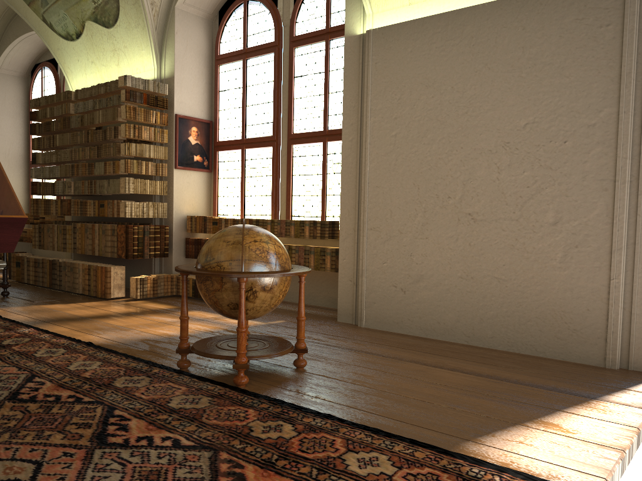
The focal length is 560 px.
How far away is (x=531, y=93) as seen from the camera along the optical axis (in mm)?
6097

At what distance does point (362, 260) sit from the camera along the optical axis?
298 inches

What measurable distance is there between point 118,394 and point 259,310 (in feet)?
4.47

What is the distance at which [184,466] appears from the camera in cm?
317

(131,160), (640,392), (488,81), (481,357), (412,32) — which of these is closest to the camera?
(640,392)

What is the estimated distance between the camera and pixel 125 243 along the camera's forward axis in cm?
955

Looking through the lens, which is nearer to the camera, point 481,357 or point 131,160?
point 481,357

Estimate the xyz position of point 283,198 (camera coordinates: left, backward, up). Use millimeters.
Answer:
(667, -9777, 929)

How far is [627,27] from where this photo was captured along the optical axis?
5.49 m

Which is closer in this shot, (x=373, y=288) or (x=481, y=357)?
(x=481, y=357)

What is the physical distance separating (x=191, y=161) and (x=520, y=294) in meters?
6.71

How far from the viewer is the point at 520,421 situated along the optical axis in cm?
409

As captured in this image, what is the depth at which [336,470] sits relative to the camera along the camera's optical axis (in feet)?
10.4

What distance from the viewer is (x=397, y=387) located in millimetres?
4862

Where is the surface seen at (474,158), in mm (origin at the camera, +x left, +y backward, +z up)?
(-1806, -6521, 1098)

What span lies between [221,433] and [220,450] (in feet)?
0.96

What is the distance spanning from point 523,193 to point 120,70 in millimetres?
8382

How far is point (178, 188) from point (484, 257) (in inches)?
240

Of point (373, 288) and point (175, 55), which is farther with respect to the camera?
point (175, 55)

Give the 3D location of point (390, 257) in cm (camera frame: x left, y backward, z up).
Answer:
(-92, -728, -8)

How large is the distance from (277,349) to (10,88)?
1408 centimetres

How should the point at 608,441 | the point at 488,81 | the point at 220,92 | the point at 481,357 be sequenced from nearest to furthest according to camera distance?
the point at 608,441, the point at 481,357, the point at 488,81, the point at 220,92

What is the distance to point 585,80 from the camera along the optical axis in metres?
5.75
